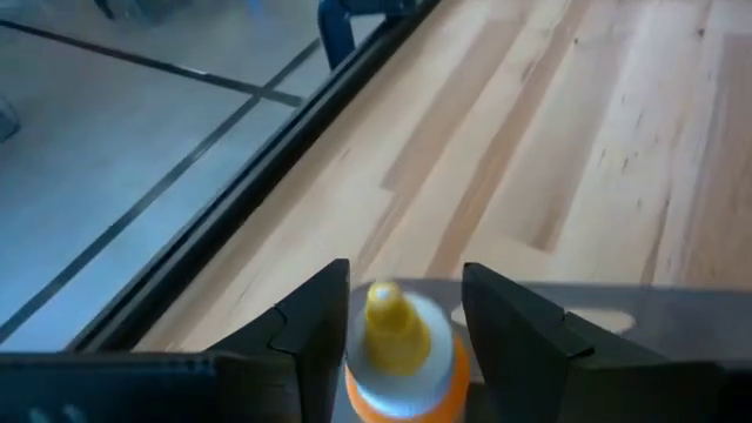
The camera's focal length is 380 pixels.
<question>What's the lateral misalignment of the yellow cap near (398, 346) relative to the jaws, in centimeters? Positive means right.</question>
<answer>-0.6</answer>
